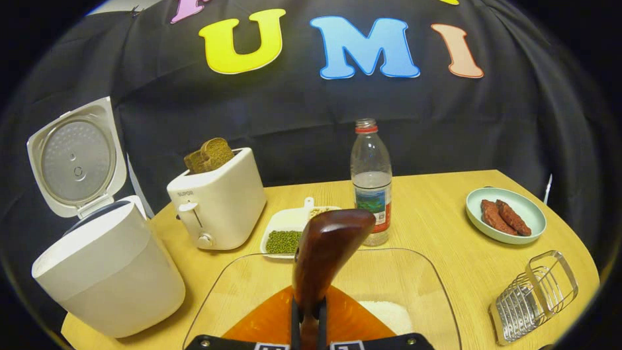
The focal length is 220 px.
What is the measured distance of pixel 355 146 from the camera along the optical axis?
299 millimetres

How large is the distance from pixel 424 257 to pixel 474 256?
0.096 metres

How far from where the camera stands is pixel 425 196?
1.532 feet

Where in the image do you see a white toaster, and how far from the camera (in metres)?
[218, 202], 0.330 metres

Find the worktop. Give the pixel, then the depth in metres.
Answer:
(444, 219), 0.364 metres

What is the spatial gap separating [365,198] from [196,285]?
12.81 inches

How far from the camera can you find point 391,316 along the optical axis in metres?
0.190

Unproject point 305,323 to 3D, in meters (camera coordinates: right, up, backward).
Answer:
(-0.003, -0.090, -0.088)

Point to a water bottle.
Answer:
[372, 182]

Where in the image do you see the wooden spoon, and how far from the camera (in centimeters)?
[323,252], 8.0 centimeters

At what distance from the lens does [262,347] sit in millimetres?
55

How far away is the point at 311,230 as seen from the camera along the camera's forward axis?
8.0cm

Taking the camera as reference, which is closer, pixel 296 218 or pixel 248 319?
pixel 248 319

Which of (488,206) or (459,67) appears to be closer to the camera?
(488,206)

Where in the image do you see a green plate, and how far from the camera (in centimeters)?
(480,208), 35.3 centimeters

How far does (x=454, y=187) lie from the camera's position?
0.478 m

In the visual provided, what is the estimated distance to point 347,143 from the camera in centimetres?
70.5

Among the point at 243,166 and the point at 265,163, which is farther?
the point at 265,163

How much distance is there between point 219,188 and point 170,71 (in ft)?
2.300

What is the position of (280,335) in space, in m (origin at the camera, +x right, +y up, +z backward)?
(-0.014, -0.081, -0.069)

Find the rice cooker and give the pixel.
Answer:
(106,272)

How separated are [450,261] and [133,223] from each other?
443 mm

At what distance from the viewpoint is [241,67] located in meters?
0.626
